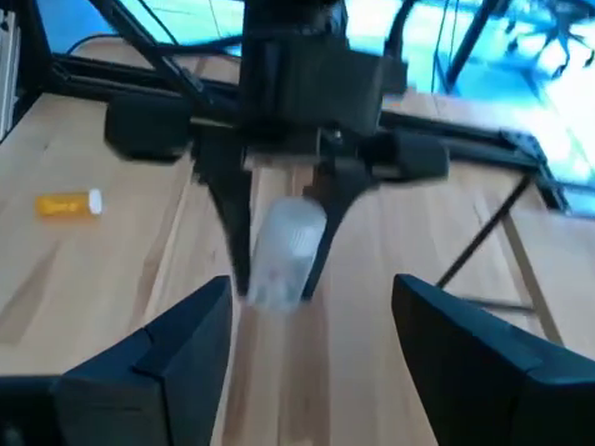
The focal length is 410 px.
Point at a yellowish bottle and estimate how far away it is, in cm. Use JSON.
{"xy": [76, 204], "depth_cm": 42.6}
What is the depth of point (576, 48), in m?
2.961
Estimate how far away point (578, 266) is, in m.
0.295
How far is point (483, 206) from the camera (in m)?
0.540
